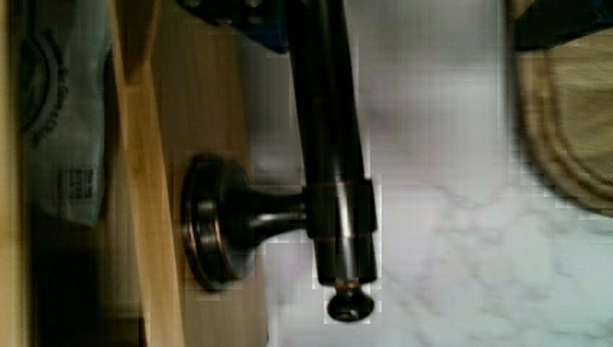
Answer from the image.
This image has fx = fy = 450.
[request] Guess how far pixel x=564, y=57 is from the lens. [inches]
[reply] 8.2 inches
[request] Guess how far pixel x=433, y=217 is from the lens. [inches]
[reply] 9.2 inches
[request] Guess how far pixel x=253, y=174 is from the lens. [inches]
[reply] 9.8 inches
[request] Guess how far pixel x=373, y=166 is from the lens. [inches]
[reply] 9.4 inches
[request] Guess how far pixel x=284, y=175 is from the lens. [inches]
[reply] 9.7 inches
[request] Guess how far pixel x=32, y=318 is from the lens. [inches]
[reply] 5.0 inches
